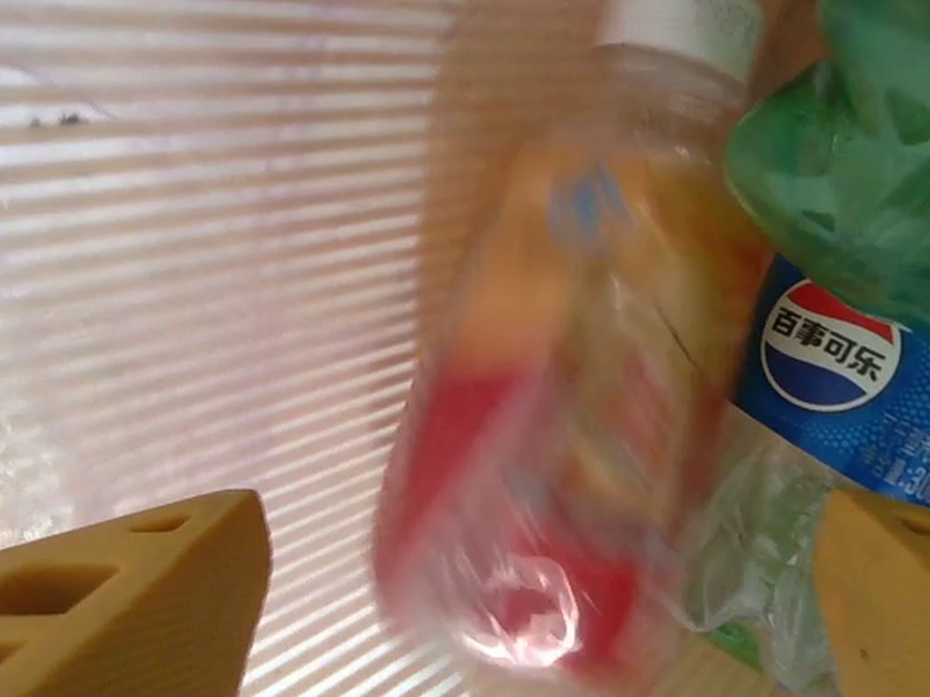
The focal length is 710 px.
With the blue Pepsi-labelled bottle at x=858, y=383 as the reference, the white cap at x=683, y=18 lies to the left in the picture.
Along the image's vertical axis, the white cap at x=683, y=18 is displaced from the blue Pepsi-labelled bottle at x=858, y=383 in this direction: up.
